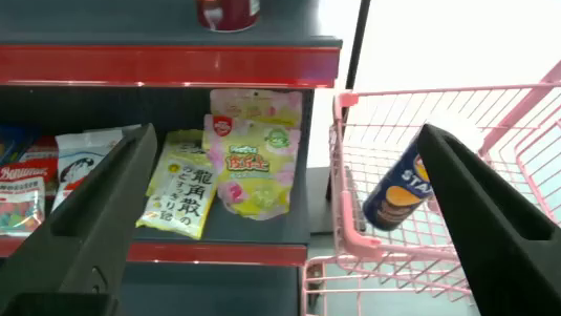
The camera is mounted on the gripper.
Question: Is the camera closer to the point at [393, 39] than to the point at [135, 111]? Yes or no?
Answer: no

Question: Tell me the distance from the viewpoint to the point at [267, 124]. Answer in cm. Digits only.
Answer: 58.1

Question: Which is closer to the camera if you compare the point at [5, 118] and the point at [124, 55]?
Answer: point at [124, 55]

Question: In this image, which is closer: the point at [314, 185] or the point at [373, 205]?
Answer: point at [373, 205]

